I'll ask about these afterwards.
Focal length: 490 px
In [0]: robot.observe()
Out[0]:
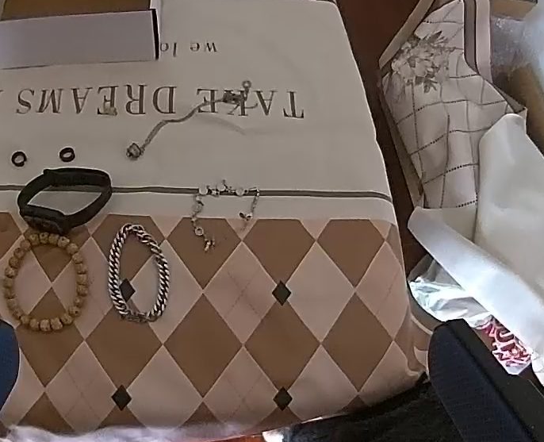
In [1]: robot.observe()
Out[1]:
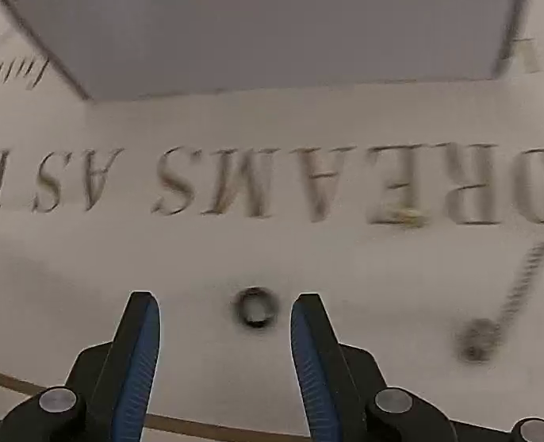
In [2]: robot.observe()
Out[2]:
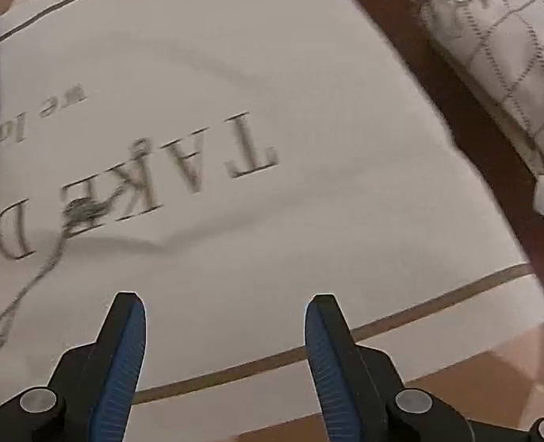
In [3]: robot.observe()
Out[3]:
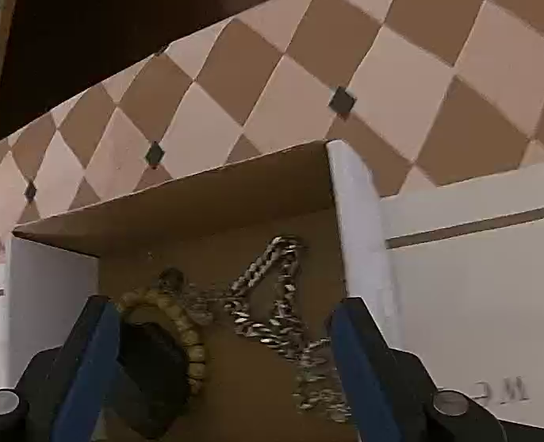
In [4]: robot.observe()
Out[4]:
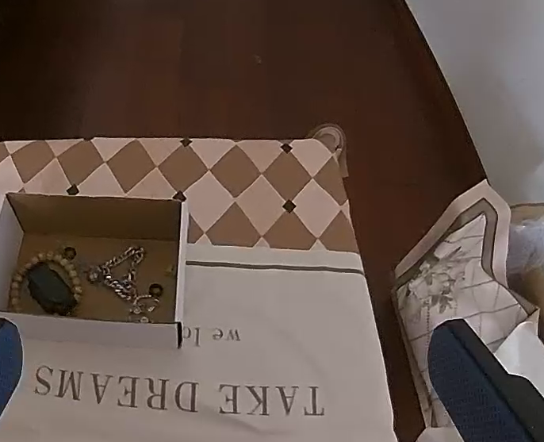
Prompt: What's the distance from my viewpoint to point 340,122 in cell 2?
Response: approximately 0.196 m

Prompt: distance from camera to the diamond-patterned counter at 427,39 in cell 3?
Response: approximately 0.237 m

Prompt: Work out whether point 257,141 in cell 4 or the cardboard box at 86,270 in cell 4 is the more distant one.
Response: point 257,141 in cell 4

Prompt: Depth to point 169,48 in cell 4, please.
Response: approximately 1.348 m

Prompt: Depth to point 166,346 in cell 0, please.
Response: approximately 0.357 m

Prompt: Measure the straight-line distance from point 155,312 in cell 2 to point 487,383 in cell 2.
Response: approximately 0.127 m

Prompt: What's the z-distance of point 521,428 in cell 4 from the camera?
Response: approximately 0.076 m

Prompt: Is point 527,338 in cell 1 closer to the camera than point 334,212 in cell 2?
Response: yes

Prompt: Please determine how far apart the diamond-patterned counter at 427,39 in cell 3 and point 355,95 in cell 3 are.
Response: approximately 0.050 m

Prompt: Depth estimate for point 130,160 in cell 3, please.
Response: approximately 0.302 m

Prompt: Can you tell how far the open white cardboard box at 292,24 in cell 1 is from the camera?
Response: approximately 0.153 m

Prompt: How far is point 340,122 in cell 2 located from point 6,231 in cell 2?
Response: approximately 0.162 m

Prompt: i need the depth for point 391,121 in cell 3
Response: approximately 0.237 m

